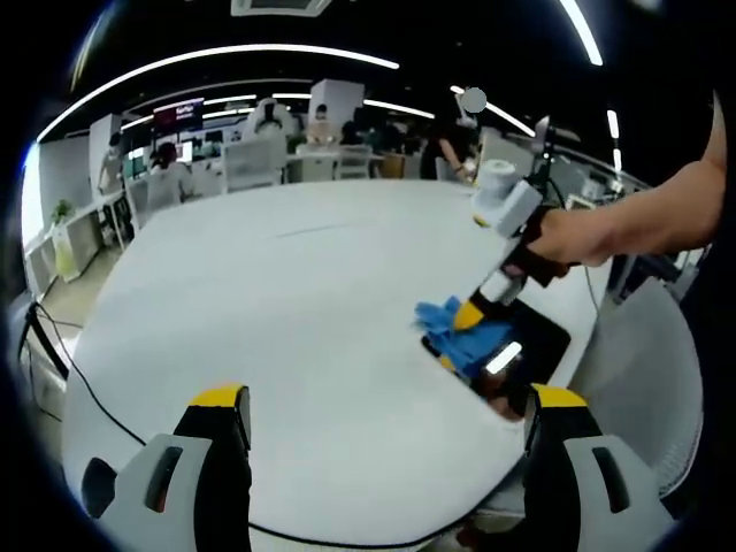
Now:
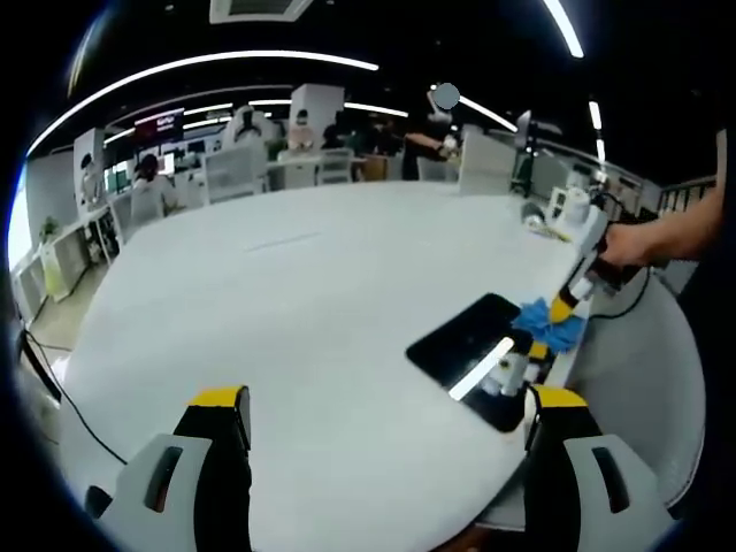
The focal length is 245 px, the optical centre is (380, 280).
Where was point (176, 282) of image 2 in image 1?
[194, 266]
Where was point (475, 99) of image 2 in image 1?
[496, 103]
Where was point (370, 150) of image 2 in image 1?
[389, 147]
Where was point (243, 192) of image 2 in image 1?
[261, 183]
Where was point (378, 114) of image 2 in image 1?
[398, 112]
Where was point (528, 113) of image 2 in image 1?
[546, 118]
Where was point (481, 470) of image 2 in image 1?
[485, 462]
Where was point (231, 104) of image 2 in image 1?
[253, 95]
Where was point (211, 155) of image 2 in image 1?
[229, 146]
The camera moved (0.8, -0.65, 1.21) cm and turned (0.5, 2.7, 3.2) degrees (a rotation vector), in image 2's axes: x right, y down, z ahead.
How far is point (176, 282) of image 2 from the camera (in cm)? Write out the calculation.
In image 1: (194, 266)
Lens distortion: too large to triangulate
Depth ≈ 36.0 cm
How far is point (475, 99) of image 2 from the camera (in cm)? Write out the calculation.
In image 1: (496, 103)
Lens distortion: too large to triangulate
Depth ≈ 385.6 cm
